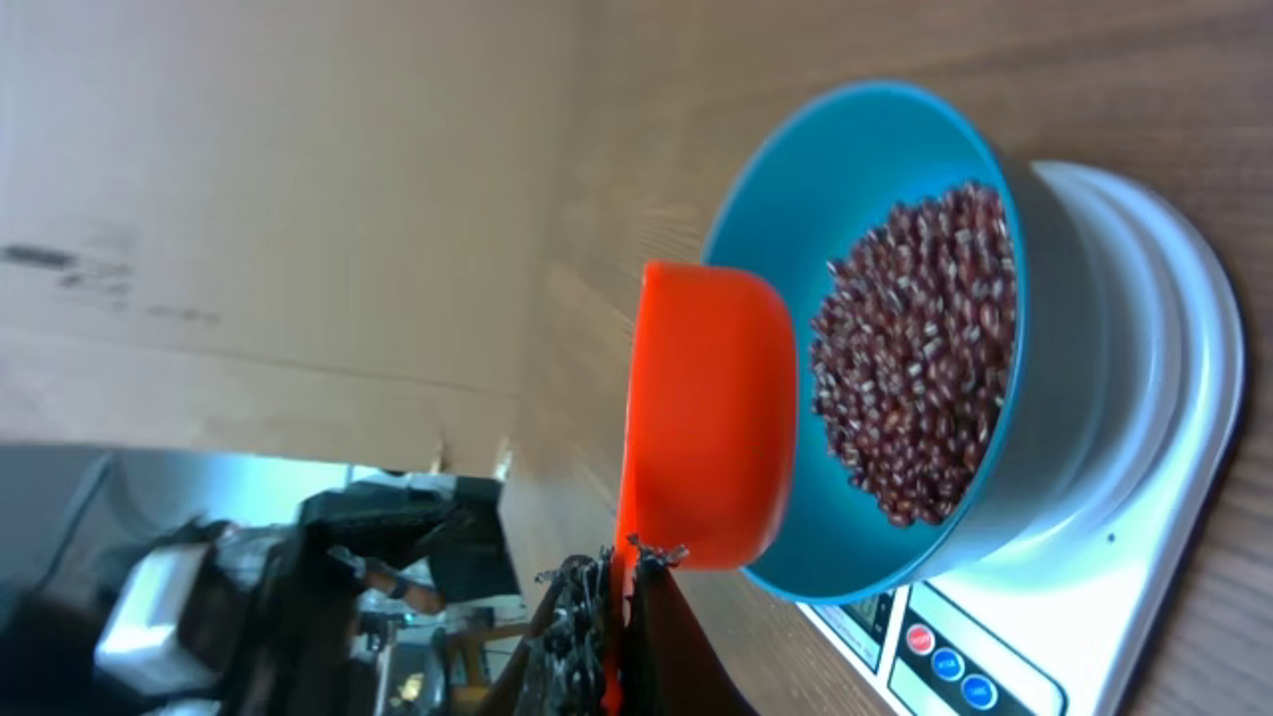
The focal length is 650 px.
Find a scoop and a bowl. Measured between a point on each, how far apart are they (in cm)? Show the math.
Scoop: at (707, 420), depth ≈ 11.4 cm
Bowl: at (796, 199), depth ≈ 26.4 cm
Gap in the image plane ≈ 9.3 cm
Depth gap = 26.4 - 11.4 = 15.0 cm
Total distance = √(gap in the image plane² + depth gap²) = √(9.3² + 15.0²) = 17.6 cm
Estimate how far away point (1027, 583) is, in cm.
21.1
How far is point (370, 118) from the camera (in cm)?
84.5
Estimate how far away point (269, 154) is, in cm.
82.9
